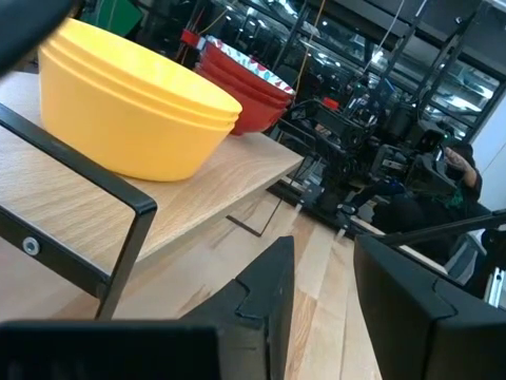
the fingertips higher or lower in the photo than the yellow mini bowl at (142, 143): lower
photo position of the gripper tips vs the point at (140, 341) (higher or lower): higher
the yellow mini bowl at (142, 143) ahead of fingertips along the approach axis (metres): 0.08
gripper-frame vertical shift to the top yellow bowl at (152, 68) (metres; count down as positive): -0.06
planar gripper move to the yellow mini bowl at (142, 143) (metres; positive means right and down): (-0.09, -0.02)
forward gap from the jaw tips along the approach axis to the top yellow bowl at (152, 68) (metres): 0.16
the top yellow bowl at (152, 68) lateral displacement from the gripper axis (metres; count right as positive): -0.11
